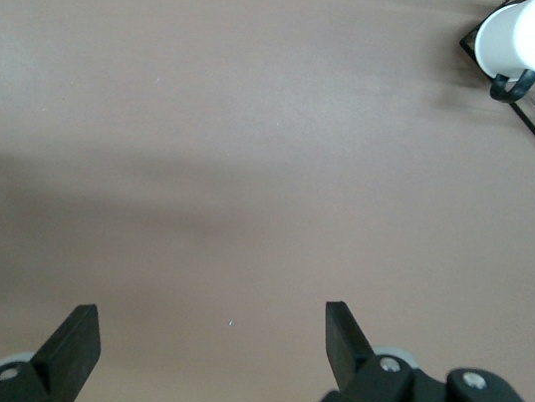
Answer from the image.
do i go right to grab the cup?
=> Yep.
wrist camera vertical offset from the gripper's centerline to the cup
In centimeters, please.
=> Up 16.1 cm.
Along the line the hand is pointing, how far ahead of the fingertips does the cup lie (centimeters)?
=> Around 27.2 cm.
